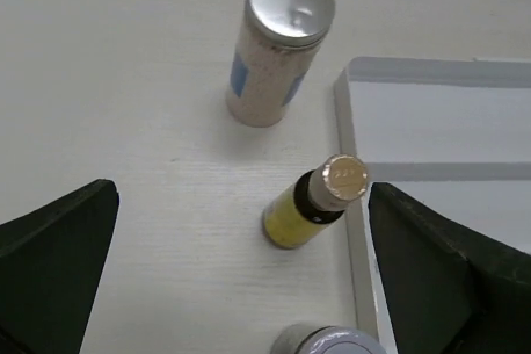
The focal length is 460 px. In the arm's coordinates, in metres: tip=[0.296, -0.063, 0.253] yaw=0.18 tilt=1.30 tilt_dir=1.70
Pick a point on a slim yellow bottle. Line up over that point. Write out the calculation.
Slim yellow bottle: pixel (318, 199)
Where the gripper would land: (197, 276)
Error right in the image ≈ 0.060 m
Error up in the image ≈ 0.031 m
Image right, in the arm's axes = (cos(yaw), sin(yaw)) = (cos(0.18), sin(0.18)) = (0.984, 0.179)
Image up, in the arm's axes = (-sin(yaw), cos(yaw)) = (-0.179, 0.984)
Move = error right × image right + error up × image up = 0.060 × (0.984, 0.179) + 0.031 × (-0.179, 0.984) = (0.053, 0.041) m
Target = tip + move = (0.296, -0.063) + (0.053, 0.041) = (0.349, -0.022) m
Length of the move = √(0.053² + 0.041²) = 0.067 m
Lined up before the move (within 0.02 m)? 0.067 ≥ 0.02, so no
